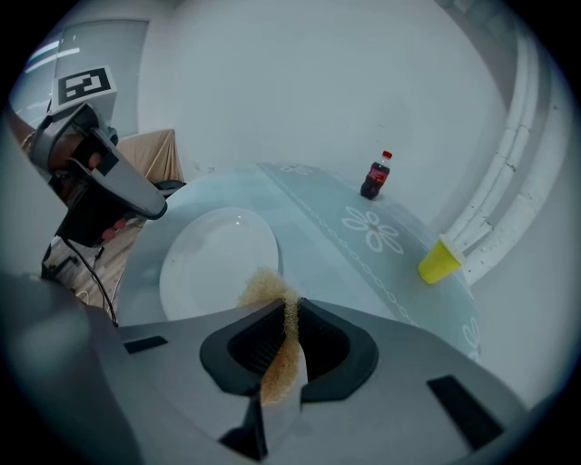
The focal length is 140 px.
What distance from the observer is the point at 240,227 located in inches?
7.40

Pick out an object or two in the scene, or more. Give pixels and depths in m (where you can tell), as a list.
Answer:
- dark cola bottle [376,174]: 0.363 m
- yellow cup [439,262]

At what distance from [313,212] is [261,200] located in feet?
0.353

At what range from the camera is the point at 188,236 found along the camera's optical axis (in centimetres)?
14.9

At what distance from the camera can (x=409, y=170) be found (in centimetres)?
53.7

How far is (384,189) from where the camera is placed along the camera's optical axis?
25.44 inches

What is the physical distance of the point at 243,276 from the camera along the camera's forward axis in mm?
136

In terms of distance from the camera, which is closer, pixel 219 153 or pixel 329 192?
pixel 329 192

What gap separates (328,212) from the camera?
11.33 inches

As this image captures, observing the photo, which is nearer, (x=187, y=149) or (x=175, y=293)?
(x=175, y=293)

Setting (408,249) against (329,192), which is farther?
(329,192)

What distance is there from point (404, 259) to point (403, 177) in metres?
0.598

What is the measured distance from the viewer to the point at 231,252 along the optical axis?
0.157m

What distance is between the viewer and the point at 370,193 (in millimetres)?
403

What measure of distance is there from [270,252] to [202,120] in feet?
4.715

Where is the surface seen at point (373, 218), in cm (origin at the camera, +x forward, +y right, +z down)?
(32.0, 20.8, -3.5)

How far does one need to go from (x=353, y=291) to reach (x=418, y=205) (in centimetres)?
79.1

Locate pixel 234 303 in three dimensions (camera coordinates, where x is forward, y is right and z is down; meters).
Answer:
(0.114, -0.053, 0.066)
